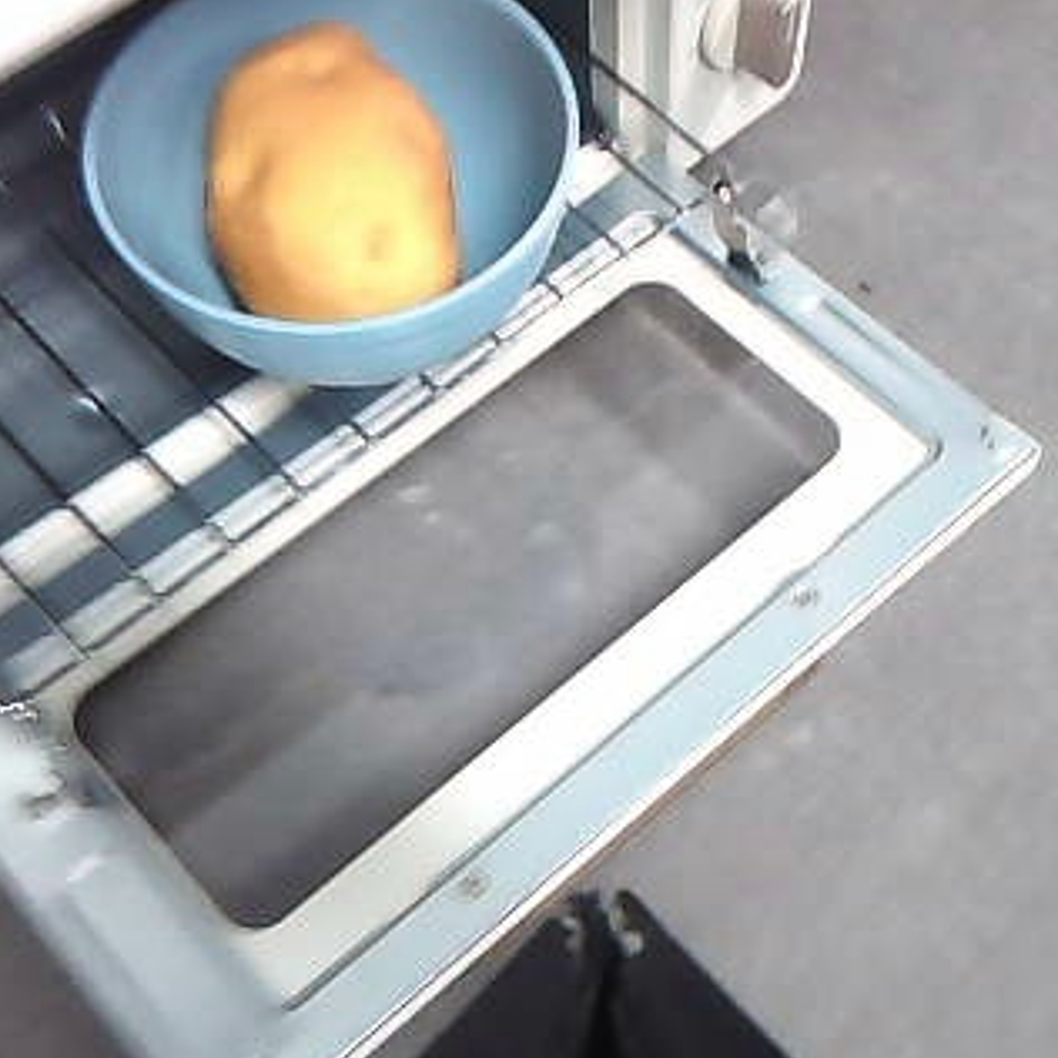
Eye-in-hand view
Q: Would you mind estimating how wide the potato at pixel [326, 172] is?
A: Width-wise, the potato at pixel [326, 172] comes in at 64 mm.
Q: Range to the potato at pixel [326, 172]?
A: The distance from the camera to the potato at pixel [326, 172] comes out to 394 mm.
